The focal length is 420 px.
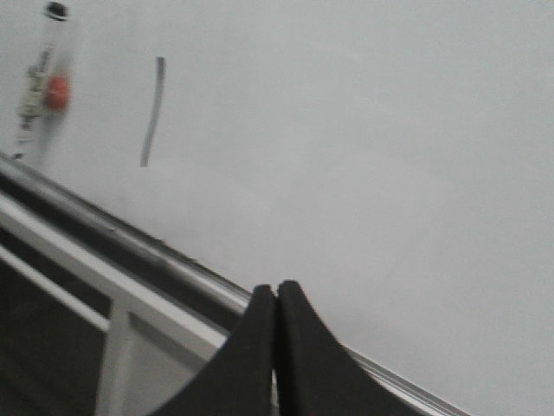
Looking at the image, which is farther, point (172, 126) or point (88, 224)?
point (88, 224)

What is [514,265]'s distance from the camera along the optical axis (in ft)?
0.724

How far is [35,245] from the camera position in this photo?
1.370 feet

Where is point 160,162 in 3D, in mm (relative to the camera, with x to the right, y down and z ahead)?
(-90, -28, 320)

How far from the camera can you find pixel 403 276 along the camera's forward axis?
250mm

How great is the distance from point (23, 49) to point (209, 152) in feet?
0.689

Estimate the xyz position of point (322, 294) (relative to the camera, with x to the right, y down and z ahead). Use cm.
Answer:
(2.8, 6.2, 27.8)

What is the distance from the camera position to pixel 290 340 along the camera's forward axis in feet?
0.276

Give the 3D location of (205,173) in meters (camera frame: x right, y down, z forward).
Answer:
(-0.053, -0.018, 0.302)

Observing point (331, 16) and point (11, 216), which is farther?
point (11, 216)

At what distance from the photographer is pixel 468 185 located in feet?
0.731

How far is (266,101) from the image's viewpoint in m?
0.267

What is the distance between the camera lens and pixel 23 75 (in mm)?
376

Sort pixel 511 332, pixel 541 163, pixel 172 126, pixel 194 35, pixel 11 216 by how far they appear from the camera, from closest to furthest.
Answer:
pixel 541 163 → pixel 511 332 → pixel 194 35 → pixel 172 126 → pixel 11 216

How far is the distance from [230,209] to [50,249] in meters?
0.215

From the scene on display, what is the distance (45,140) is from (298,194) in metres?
0.250

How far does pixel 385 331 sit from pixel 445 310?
0.040m

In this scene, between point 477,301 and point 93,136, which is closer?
point 477,301

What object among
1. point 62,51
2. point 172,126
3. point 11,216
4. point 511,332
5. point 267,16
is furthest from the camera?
point 11,216

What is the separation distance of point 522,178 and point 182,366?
29.9 cm

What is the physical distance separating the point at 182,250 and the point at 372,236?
0.502 feet

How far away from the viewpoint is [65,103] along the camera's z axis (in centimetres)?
35.4

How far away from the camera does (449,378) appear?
0.818 ft
